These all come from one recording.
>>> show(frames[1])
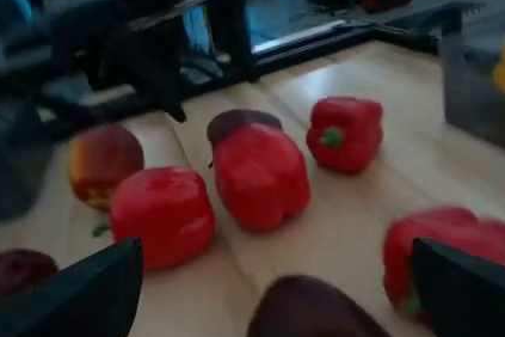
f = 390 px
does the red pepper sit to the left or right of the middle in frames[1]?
Right.

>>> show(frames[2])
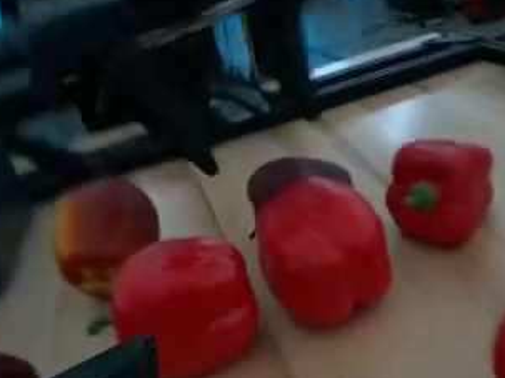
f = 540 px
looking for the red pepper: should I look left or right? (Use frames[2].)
Right.

